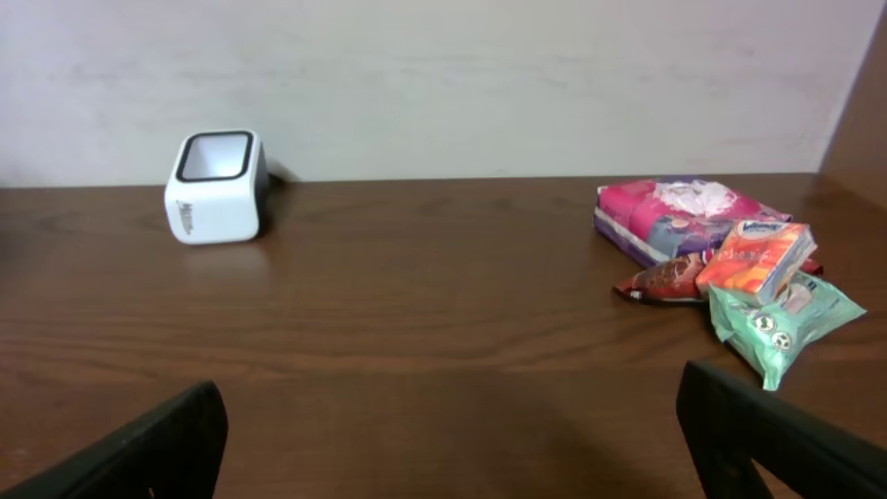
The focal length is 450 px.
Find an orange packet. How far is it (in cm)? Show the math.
Location: (765, 250)
Endpoints: (728, 235), (785, 283)
Apparent span = sqrt((785 - 728)^2 + (283 - 235)^2) = 75 px
Real span: about 5.6 cm
Depth = focal length * real span / apparent span = 450 * 5.6 / 75 = 33.6 cm
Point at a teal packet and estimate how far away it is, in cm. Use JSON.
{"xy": [768, 331], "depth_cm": 30.7}
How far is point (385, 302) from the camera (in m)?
0.390
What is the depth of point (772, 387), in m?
0.299
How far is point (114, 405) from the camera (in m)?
0.298
